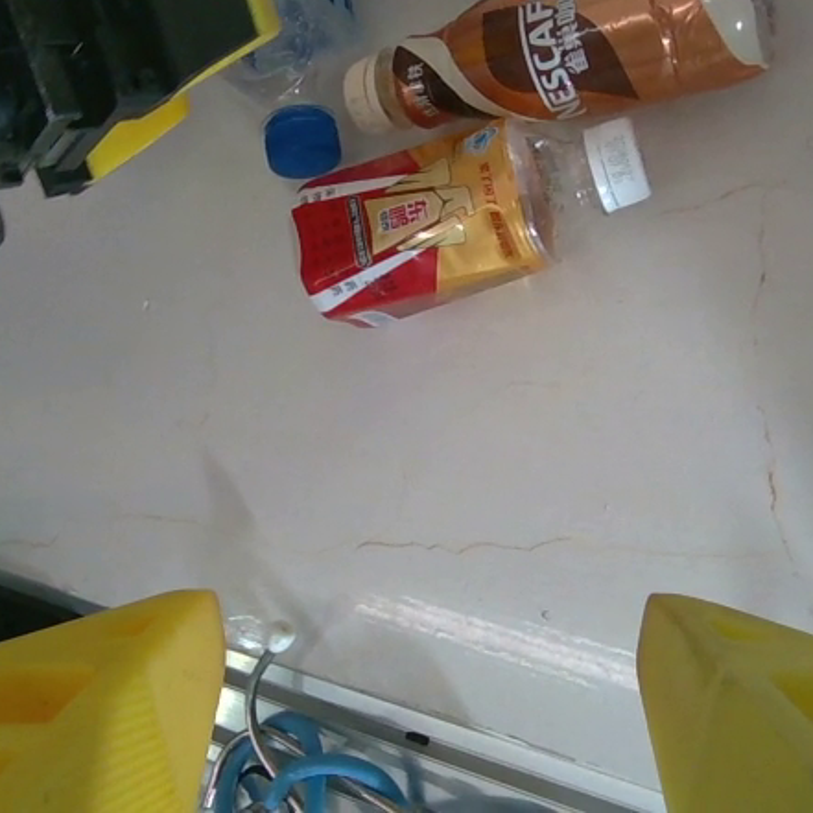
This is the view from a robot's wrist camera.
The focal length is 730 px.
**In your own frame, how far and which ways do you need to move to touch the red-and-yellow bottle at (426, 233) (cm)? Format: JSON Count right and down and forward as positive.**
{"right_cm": -0.2, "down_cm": 0.0, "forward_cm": 18.3}

